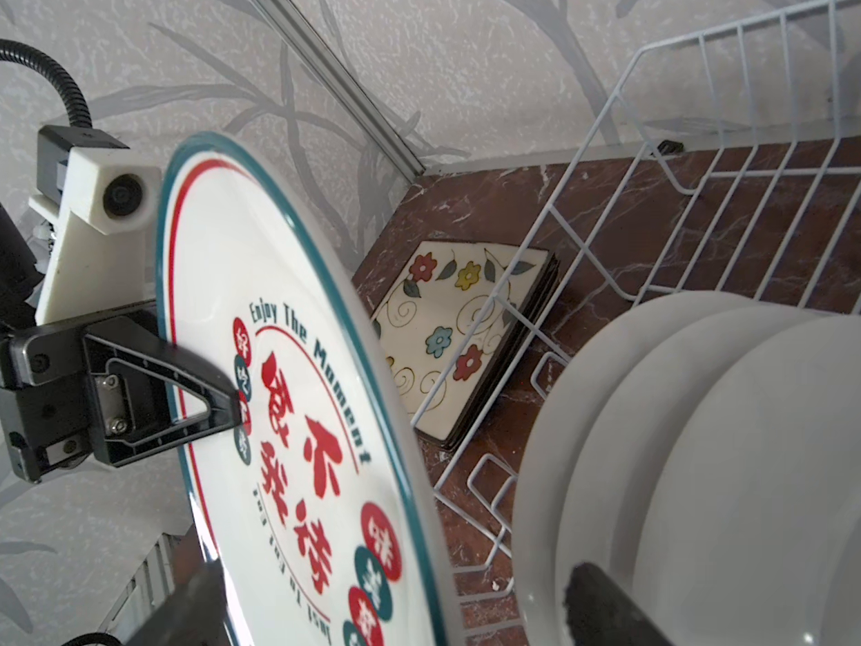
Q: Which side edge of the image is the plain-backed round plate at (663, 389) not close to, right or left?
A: Left
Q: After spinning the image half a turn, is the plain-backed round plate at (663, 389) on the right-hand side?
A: No
